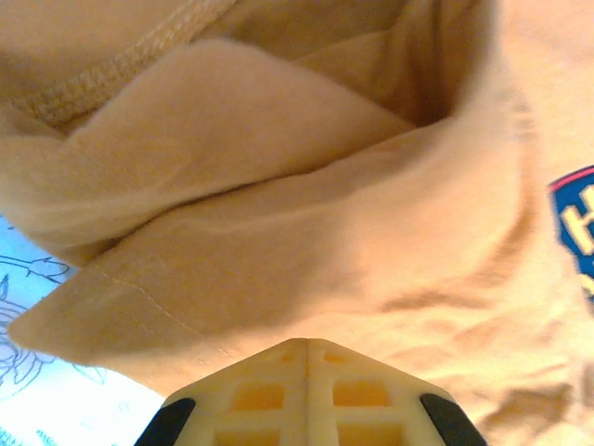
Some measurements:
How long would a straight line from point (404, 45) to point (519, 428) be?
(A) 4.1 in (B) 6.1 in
(B) 6.1 in
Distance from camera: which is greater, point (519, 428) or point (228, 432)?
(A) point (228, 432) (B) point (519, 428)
(B) point (519, 428)
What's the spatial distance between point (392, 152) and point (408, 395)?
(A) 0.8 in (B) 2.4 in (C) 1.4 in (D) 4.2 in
(B) 2.4 in
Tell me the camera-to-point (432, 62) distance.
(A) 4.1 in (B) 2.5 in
(A) 4.1 in
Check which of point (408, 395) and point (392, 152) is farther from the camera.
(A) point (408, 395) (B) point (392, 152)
(B) point (392, 152)
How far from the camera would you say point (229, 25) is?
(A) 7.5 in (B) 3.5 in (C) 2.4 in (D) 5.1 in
(B) 3.5 in
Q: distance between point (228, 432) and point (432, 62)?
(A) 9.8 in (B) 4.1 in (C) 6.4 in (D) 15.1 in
(B) 4.1 in
